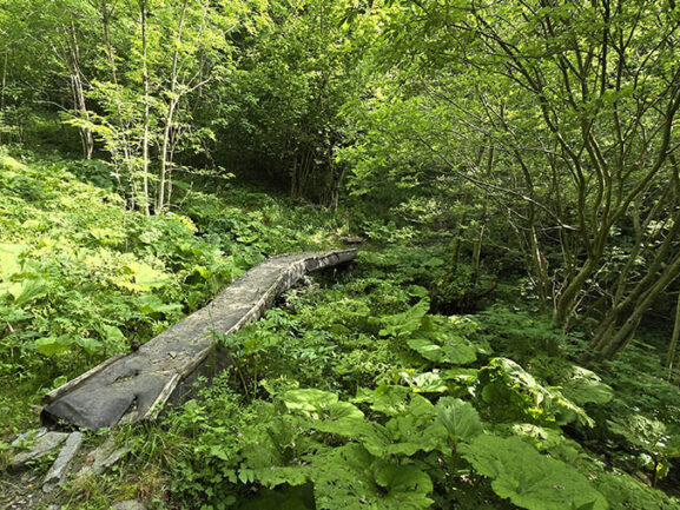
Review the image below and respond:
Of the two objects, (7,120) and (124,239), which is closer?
(124,239)

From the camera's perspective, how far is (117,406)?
7.45 feet

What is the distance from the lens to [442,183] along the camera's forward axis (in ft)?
30.7

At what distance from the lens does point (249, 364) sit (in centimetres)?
340

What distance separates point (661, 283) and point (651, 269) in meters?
0.19

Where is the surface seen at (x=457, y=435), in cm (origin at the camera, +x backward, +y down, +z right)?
(-205, 106, 67)

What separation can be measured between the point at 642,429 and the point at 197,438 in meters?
3.71

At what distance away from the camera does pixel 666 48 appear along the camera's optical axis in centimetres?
349

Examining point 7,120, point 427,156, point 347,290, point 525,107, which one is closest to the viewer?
point 525,107

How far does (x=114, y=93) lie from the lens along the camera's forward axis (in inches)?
236

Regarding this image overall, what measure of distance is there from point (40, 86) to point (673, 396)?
20.8m

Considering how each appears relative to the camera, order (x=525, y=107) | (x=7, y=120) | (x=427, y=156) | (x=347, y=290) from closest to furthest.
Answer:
(x=525, y=107) → (x=427, y=156) → (x=347, y=290) → (x=7, y=120)

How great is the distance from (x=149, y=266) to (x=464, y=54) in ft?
15.7

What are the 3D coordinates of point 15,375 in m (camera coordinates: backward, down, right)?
(-2.41, 0.98, -2.66)

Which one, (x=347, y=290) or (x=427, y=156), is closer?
(x=427, y=156)

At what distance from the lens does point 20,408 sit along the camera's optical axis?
7.00 feet

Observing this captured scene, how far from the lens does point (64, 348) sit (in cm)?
254

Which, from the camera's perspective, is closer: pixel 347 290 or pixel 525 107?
pixel 525 107

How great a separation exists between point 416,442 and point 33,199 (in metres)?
8.72

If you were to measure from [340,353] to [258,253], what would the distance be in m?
5.16

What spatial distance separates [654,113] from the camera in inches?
208

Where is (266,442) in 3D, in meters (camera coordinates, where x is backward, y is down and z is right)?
(-2.07, 1.19, -0.48)

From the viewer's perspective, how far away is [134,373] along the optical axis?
2671mm
